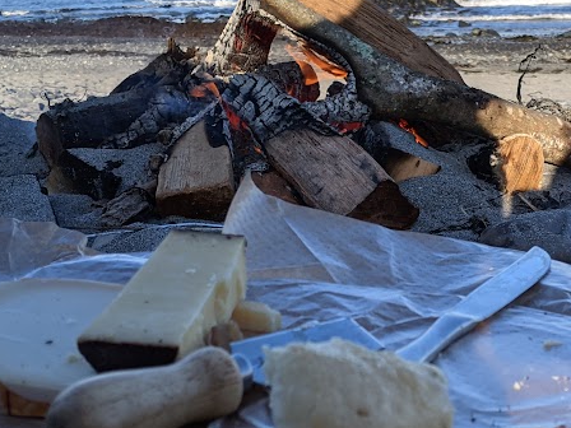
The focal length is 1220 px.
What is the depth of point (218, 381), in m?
0.516
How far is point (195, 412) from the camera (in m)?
0.514
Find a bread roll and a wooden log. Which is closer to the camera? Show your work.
Bread roll: at (351, 419), depth ≈ 48.3 cm
Wooden log: at (454, 99), depth ≈ 137.4 cm
Comparison: 48.3 < 137.4
Answer: bread roll
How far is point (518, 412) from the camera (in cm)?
54.4
